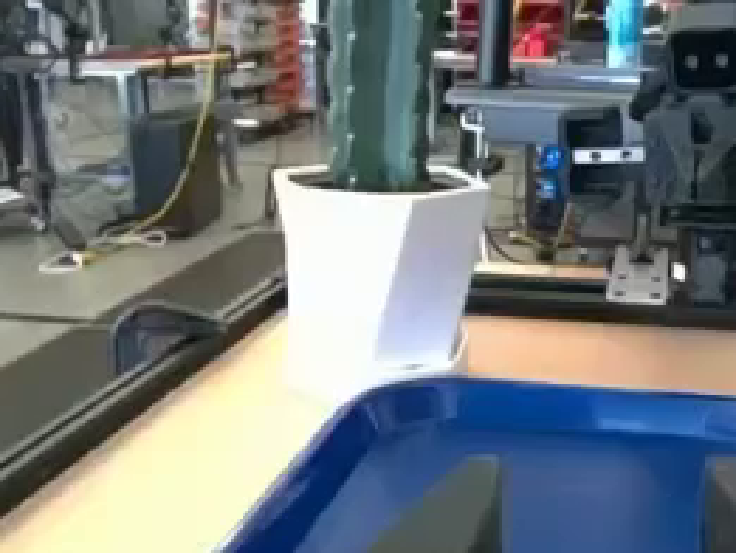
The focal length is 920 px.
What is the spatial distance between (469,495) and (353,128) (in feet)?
1.651

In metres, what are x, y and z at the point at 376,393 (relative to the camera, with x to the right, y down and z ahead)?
(0.007, 0.069, 0.538)

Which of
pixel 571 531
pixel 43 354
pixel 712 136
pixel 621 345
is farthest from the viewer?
pixel 43 354

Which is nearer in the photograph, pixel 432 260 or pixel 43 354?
pixel 432 260

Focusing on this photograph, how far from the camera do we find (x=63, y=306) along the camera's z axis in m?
3.481

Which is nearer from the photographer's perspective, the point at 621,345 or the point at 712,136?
the point at 712,136

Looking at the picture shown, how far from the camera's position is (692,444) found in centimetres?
51.1

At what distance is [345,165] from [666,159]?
20.2cm

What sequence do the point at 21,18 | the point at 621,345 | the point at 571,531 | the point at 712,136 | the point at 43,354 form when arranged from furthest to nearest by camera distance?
1. the point at 21,18
2. the point at 43,354
3. the point at 621,345
4. the point at 712,136
5. the point at 571,531

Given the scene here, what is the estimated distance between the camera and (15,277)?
3802 millimetres

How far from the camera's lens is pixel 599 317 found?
0.736m

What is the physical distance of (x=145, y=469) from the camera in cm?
53.6

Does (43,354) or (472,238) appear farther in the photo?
(43,354)

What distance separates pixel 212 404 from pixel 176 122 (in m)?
3.958

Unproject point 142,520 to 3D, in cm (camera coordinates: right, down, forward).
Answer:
(-11.3, 12.5, 48.4)

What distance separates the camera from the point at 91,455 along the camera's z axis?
1.821 feet

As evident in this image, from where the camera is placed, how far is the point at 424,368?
0.593 m

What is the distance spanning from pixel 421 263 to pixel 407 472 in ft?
0.429

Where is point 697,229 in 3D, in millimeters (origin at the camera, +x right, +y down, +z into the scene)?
(266, -38, 709)

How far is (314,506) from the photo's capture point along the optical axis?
456 millimetres

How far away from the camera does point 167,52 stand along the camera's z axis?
4.802 metres

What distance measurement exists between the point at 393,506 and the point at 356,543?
0.131 ft

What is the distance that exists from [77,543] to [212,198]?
413.1 centimetres
